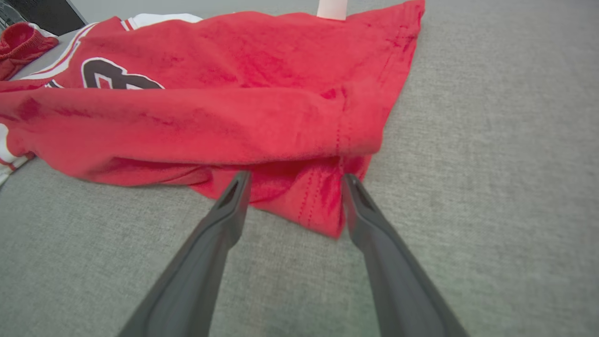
Q1. How far is the spot at pixel (172, 203) from me, looking through this camera? A rough figure will do.
A1. about 13 cm

Q2. Tell me the distance between the camera and the spot at pixel (192, 36). A rough figure will do.
A2. about 17 cm

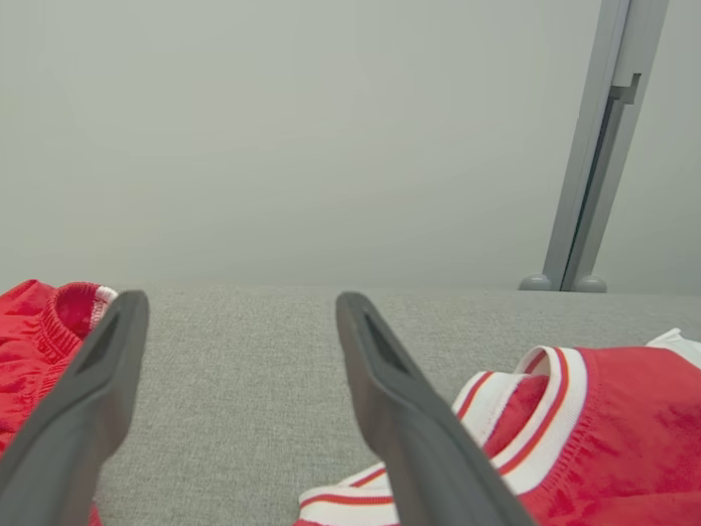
Q3. How far is the spot at pixel (124, 77) from me, looking through this camera? A rough figure will do.
A3. about 62 cm

Q4. Tell me the distance between the camera and the spot at pixel (692, 262). A rough figure will do.
A4. about 74 cm

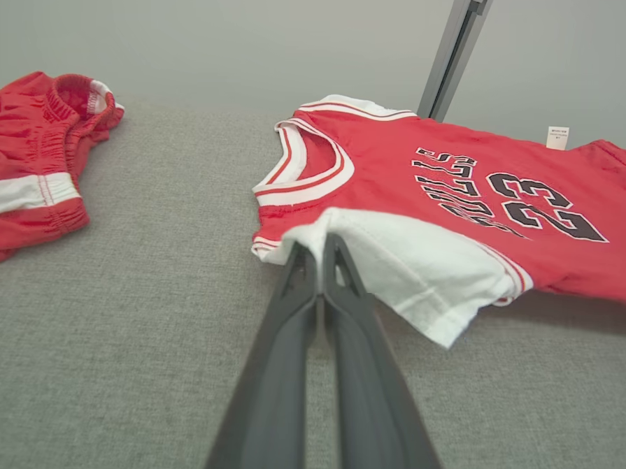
Q5. How far is the spot at pixel (503, 177) from me, looking through this camera? A rough figure will do.
A5. about 34 cm

Q6. Tell me the distance between the camera and the spot at pixel (100, 393). A rough figure will do.
A6. about 17 cm

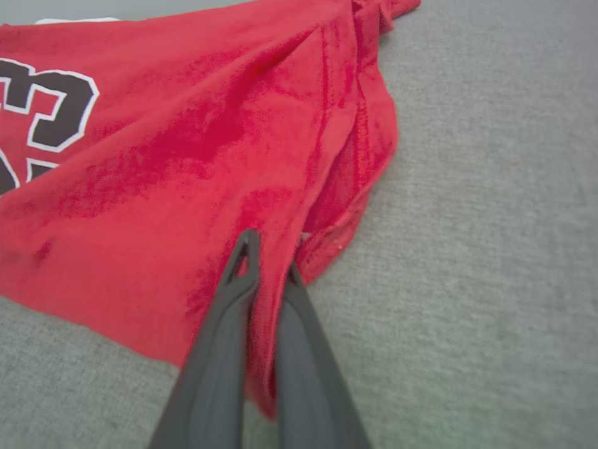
Q7. How far is the spot at pixel (392, 46) from me, looking through this camera? A rough figure will do.
A7. about 18 cm

Q8. Tell me the distance between the camera and the spot at pixel (575, 123). A rough figure will do.
A8. about 13 cm

